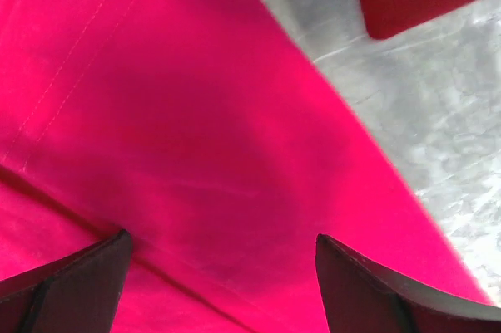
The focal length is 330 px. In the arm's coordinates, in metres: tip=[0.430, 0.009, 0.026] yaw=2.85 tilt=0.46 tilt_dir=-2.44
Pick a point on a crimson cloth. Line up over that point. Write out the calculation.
Crimson cloth: at (172, 120)
Spot straight below the gripper: (218, 233)
Offset right in the image ≈ -0.016 m
Offset up in the image ≈ 0.055 m
Image right, in the arm's axes = (cos(yaw), sin(yaw)) = (cos(2.85), sin(2.85)) = (-0.958, 0.287)
Image up, in the arm's axes = (-sin(yaw), cos(yaw)) = (-0.287, -0.958)
Move = offset right × image right + offset up × image up = -0.016 × (-0.958, 0.287) + 0.055 × (-0.287, -0.958) = (0.000, -0.057) m
Goal = tip + move = (0.430, 0.009) + (0.000, -0.057) = (0.430, -0.048) m
Length of the move = √(0.000² + (-0.057)²) = 0.057 m
Lined up before moving (within 0.02 m)? 0.057 ≥ 0.02, so no
